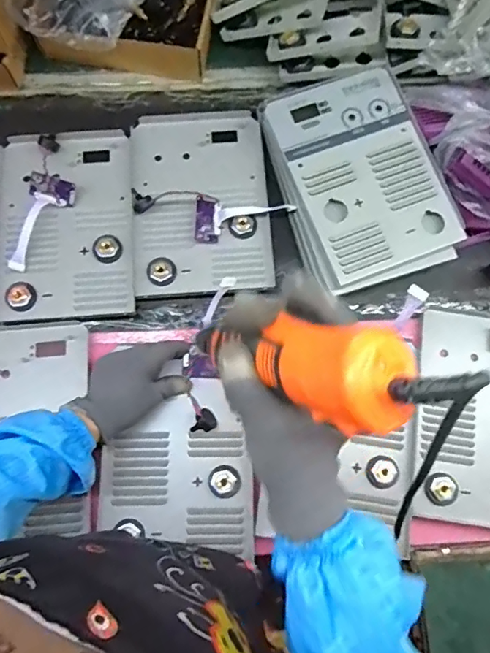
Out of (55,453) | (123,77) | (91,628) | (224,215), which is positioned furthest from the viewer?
(123,77)

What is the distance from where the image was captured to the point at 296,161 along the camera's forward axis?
0.669 m

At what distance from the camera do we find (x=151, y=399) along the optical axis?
1.955 feet

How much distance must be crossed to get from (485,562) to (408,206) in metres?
0.456

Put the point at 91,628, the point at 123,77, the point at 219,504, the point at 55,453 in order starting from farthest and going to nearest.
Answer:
1. the point at 123,77
2. the point at 219,504
3. the point at 55,453
4. the point at 91,628

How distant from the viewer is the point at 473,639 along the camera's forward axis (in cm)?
61.8

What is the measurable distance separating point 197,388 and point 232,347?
14.32 inches

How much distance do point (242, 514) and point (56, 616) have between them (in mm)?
358

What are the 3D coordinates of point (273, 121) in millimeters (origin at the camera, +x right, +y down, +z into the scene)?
(37, -272, 676)

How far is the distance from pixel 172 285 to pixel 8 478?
1.005 feet

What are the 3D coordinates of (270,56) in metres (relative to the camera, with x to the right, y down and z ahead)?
(0.036, -0.385, 0.727)

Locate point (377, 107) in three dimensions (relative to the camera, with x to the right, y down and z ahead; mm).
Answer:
(179, -297, 690)

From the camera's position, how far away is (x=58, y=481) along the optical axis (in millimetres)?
512

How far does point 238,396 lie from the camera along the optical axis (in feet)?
0.958

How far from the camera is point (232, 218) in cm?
67.8

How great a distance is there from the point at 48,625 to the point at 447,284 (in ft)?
2.060

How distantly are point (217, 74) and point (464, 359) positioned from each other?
550 millimetres

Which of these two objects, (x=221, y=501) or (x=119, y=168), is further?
(x=119, y=168)

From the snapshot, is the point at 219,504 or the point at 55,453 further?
the point at 219,504

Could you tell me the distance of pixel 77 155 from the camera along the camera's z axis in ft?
2.355

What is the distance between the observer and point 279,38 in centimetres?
71.7

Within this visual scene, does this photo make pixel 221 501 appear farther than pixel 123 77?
No

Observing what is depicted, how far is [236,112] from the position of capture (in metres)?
0.740
